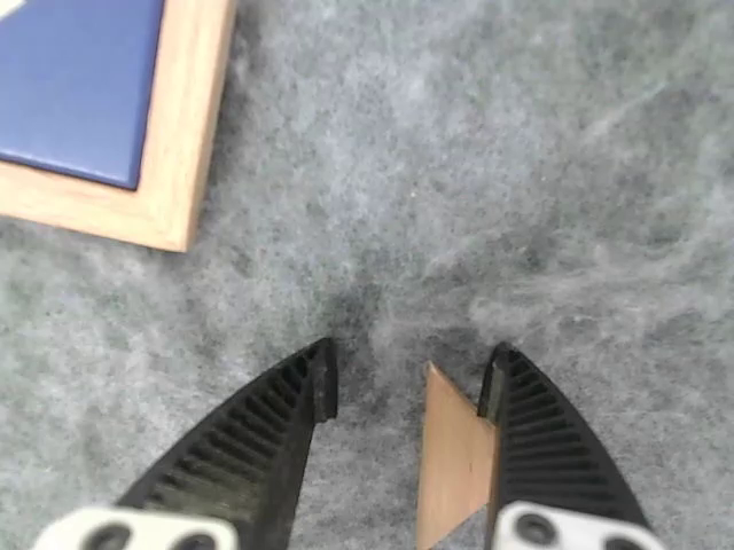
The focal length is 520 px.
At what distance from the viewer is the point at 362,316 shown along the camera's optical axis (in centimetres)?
12.0

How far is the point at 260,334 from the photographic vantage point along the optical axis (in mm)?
119

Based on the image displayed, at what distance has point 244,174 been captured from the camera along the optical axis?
0.360 feet

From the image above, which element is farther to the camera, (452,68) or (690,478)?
(690,478)

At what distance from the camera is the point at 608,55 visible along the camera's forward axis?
10.9 centimetres

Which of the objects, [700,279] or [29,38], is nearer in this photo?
[29,38]

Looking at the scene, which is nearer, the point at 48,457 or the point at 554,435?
the point at 554,435

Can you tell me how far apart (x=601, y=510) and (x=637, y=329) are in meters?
0.06

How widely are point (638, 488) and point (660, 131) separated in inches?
3.59

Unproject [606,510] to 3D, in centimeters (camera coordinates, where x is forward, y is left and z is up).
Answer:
(7.9, -3.7, -3.6)

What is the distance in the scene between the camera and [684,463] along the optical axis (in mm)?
137

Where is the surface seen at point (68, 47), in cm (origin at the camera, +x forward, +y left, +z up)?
(9.4, 5.3, 4.0)

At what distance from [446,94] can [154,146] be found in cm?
5.9

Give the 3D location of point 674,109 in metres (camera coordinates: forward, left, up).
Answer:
(0.113, -0.068, 0.035)

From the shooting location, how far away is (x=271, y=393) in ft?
0.32

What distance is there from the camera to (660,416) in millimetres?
132

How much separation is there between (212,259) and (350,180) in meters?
0.03

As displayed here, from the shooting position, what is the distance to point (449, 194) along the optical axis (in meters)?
0.11

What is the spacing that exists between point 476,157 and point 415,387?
0.182 feet

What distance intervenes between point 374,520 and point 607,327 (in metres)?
0.07

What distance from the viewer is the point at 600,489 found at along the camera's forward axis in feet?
0.27
